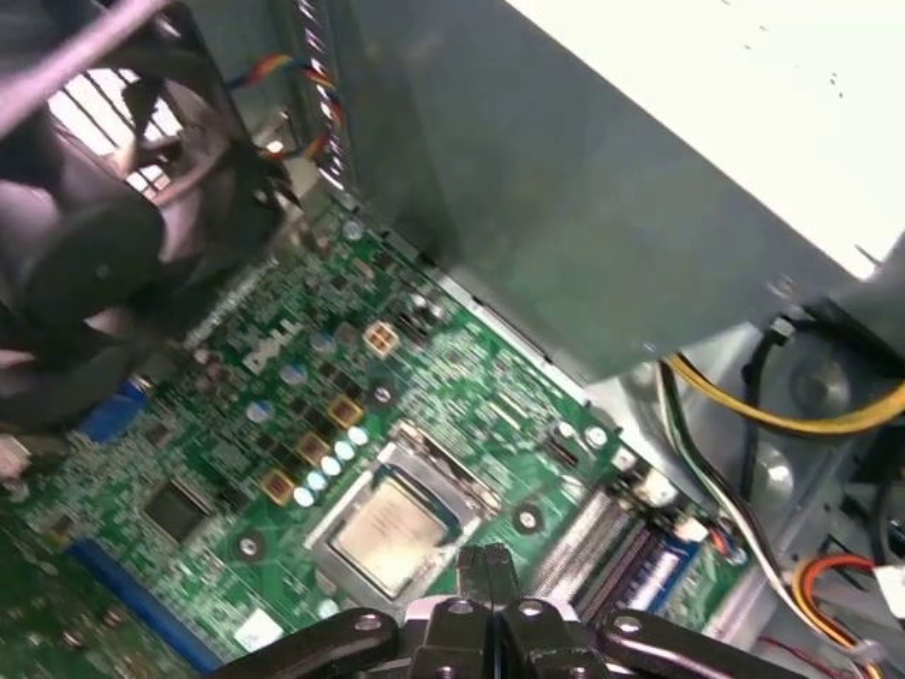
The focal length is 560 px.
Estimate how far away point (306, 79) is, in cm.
17.6
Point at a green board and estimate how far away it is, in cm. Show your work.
Position in the image: (224, 425)
Edges: (194, 631), (465, 307)
Apparent size = sqrt((465 - 194)^2 + (631 - 307)^2) = 422 px
Physical size: about 15.9 cm
Distance from the camera = focal length * physical size / apparent size = 560 * 15.9 / 422 = 21.1 cm
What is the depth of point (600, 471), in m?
0.23
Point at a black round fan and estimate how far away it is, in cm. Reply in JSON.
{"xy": [111, 269], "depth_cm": 12.9}
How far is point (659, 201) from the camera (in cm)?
11.4
